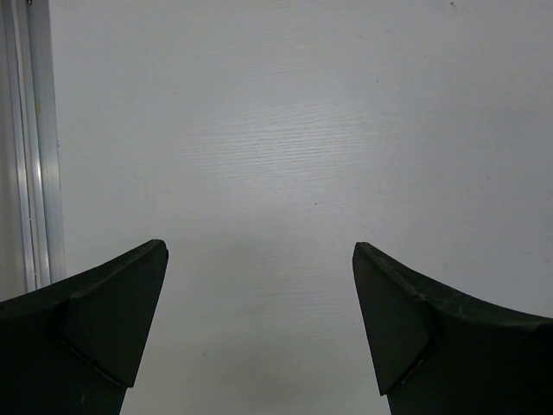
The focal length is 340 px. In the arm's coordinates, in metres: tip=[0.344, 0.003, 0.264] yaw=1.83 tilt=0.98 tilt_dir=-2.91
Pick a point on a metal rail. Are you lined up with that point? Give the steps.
Metal rail: pixel (31, 146)
Where the gripper would land, going straight down: (259, 246)
Error right in the picture ~ -0.279 m
Error up in the picture ~ 0.119 m
Picture right, in the arm's axes = (cos(yaw), sin(yaw)) = (cos(1.83), sin(1.83)) = (-0.256, 0.967)
Picture up, in the arm's axes = (-sin(yaw), cos(yaw)) = (-0.967, -0.256)
Move = error right * picture right + error up * picture up = -0.279 * (-0.256, 0.967) + 0.119 * (-0.967, -0.256) = (-0.044, -0.300) m
New position = tip + move = (0.344, 0.003) + (-0.044, -0.300) = (0.300, -0.297) m
Length of the move = sqrt((-0.044)**2 + (-0.300)**2) = 0.303 m
Lined up (within 0.02 m)? 0.303 >= 0.02, so no
